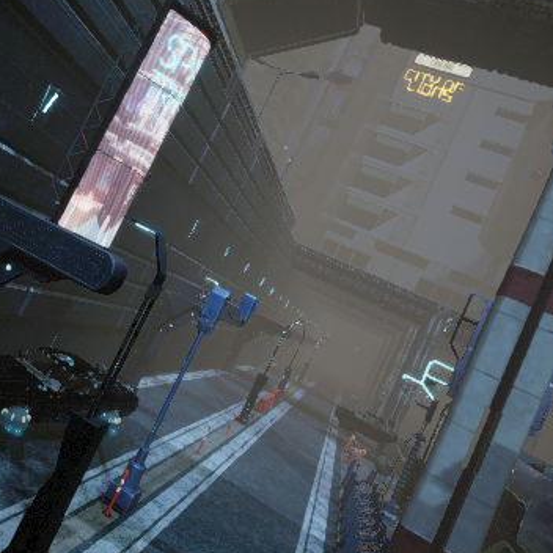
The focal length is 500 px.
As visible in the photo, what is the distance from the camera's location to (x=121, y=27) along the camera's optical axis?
11.1 metres

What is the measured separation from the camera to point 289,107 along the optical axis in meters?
78.0

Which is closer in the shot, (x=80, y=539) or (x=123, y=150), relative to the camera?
(x=80, y=539)

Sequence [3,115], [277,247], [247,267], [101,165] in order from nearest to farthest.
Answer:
[3,115]
[101,165]
[247,267]
[277,247]

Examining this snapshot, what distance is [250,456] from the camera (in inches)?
799

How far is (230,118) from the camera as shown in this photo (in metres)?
19.5

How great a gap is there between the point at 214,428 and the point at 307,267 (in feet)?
84.9

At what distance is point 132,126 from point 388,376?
163 feet

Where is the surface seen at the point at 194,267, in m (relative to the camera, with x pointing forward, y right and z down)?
(23.12, -3.95, -0.46)

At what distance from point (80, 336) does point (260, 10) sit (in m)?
17.3

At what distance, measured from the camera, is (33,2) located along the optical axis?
8.45 metres

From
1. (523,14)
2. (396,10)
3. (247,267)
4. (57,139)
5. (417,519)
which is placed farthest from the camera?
(247,267)

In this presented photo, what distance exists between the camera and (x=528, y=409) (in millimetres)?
17187

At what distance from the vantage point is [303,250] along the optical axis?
150 feet

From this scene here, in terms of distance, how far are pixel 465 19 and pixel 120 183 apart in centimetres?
1691

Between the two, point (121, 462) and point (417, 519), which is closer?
point (121, 462)

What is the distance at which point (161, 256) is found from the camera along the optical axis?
8060mm

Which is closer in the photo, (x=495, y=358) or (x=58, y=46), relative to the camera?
(x=58, y=46)

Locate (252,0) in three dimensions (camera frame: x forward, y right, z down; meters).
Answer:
(22.44, -1.19, -12.89)

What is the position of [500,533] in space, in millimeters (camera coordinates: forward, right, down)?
(20226, 7672, 8968)

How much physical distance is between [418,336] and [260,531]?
34317mm

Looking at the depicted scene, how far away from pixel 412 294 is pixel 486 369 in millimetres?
28160

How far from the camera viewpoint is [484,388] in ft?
57.1
